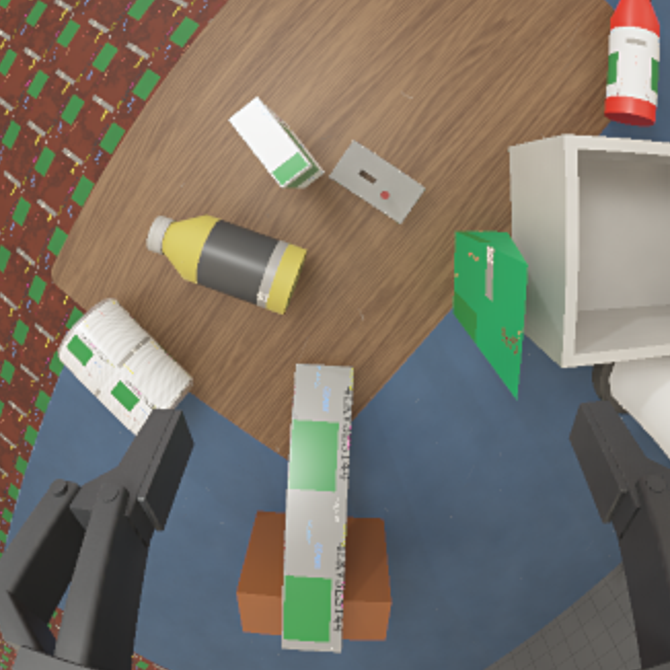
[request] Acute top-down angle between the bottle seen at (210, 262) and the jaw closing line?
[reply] roughly 22 degrees
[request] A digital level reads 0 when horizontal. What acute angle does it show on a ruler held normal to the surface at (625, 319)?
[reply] roughly 0 degrees
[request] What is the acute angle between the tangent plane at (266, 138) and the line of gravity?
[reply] roughly 90 degrees
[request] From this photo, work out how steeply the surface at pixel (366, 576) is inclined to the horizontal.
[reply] roughly 90 degrees
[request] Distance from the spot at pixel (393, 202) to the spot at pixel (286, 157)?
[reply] roughly 13.9cm
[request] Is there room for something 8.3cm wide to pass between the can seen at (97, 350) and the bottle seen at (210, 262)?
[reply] no
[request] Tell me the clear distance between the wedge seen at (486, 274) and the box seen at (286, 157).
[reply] roughly 12.0cm
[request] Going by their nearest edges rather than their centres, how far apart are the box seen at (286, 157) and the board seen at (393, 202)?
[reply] roughly 0.5cm
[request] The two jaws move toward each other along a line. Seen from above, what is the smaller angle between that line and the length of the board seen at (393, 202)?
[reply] roughly 35 degrees
